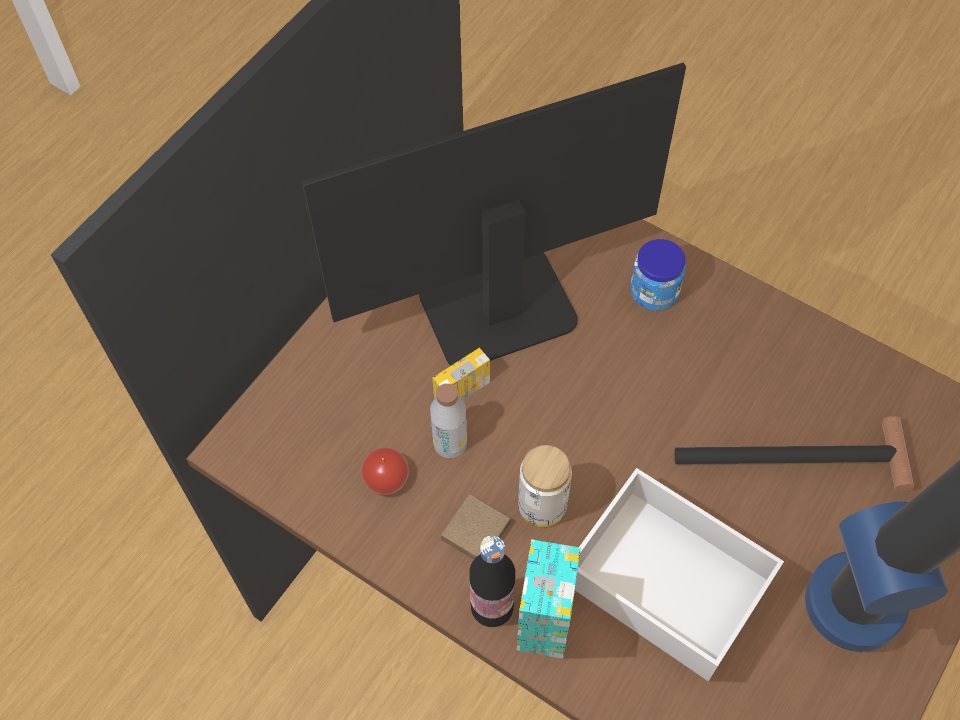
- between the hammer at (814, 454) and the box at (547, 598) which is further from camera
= hammer
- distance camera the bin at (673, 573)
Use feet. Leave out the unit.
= 5.5
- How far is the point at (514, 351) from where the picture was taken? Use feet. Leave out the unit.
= 6.1
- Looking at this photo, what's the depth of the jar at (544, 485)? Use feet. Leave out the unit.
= 5.3
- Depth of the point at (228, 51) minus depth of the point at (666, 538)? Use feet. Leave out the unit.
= 5.2
